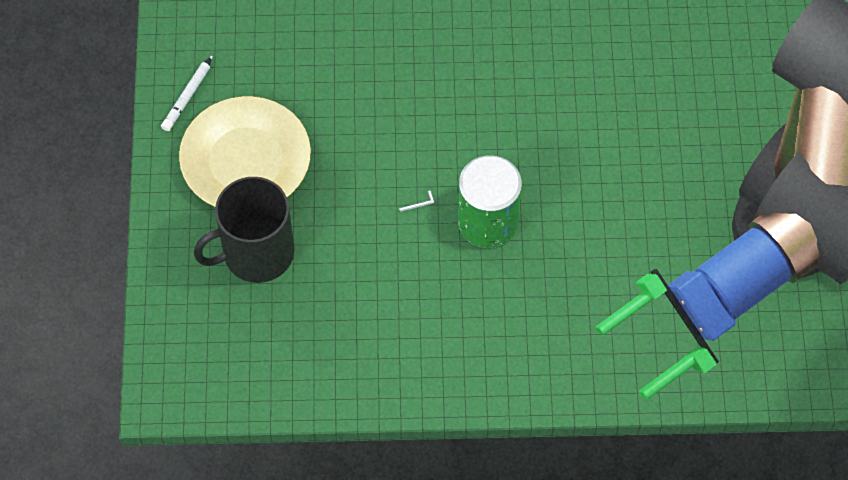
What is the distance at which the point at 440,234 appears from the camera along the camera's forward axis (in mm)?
2504

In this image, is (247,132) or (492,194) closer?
(492,194)

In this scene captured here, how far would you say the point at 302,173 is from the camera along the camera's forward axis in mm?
2519

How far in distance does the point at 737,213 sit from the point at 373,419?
0.511 metres

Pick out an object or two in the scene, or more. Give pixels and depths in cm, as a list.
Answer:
- plate [243, 146]: 255.3 cm
- can [489, 201]: 240.0 cm

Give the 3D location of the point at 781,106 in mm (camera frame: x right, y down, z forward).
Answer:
(454, -170, 2583)

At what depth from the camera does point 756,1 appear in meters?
2.652

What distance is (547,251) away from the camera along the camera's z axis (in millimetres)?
2494

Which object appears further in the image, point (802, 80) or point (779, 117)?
point (779, 117)

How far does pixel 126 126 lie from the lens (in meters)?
3.481

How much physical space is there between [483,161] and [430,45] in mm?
261

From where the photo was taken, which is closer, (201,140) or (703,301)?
(703,301)

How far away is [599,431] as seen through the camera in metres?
2.405

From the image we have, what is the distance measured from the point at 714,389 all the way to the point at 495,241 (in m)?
0.318

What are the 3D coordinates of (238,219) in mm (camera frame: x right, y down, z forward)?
(-227, -25, 2489)

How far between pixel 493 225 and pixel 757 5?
0.502 m

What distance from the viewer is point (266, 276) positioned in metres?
2.462

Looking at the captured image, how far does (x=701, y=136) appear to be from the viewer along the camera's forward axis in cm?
256.4
